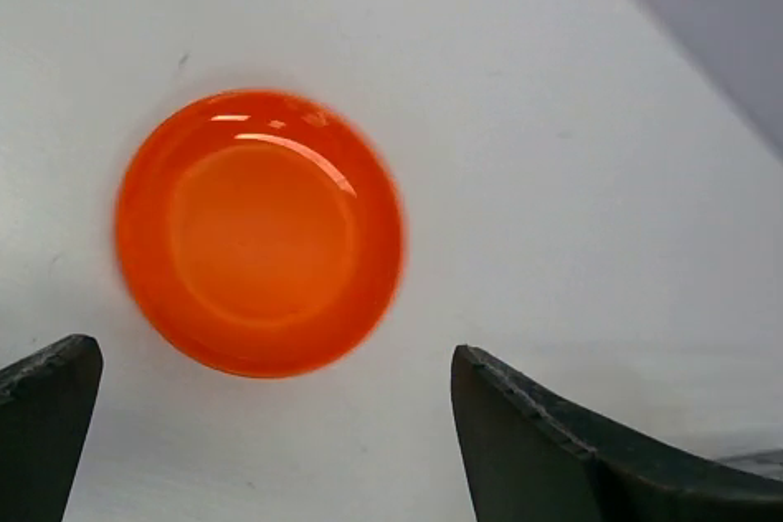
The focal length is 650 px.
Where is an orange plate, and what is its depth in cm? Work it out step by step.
Position in the image: (258, 223)
Opposite edges: (260, 91), (260, 375)
Apparent span = 375 - 91 = 284 px
True span: about 15.7 cm
Depth = focal length * true span / apparent span = 650 * 15.7 / 284 = 35.9 cm
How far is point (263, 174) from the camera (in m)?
0.364
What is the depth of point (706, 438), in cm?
59.2
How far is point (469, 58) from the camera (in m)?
0.448
